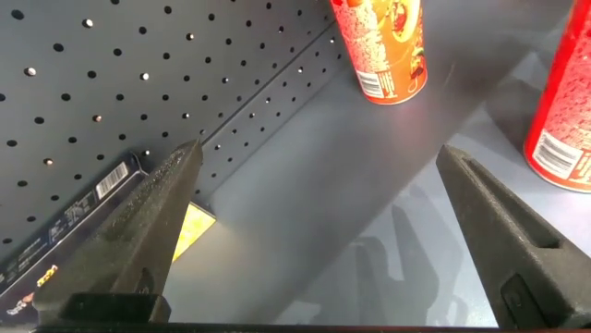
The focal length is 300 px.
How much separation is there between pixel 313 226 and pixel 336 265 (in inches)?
1.60

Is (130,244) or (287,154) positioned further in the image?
(287,154)

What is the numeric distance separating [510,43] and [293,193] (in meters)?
0.255

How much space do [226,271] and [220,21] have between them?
0.718ft

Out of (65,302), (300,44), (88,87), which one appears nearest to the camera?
(65,302)

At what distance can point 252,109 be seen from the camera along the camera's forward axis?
31.6cm

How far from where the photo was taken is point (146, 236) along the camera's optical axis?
0.261 ft

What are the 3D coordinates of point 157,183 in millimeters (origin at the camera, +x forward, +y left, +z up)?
(98, 45, -4)

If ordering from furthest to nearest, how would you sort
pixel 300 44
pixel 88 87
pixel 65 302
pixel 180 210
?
pixel 300 44
pixel 88 87
pixel 180 210
pixel 65 302

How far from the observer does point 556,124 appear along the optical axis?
183mm

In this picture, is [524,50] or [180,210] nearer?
[180,210]

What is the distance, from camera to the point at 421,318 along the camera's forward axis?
0.201 m

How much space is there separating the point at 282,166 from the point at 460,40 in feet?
0.751

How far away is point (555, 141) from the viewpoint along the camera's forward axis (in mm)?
189

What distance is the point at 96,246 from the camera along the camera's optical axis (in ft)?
0.246

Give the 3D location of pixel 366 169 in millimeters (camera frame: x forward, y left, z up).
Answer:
(277, -63, 2)

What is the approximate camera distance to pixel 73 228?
0.232 meters

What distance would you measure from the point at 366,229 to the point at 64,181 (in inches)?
9.88

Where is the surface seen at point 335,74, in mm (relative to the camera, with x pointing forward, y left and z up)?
(359, -46, 115)

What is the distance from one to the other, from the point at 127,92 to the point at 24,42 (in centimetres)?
6.6

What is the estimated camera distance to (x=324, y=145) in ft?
1.020

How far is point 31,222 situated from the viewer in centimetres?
24.8

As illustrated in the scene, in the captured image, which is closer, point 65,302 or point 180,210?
point 65,302
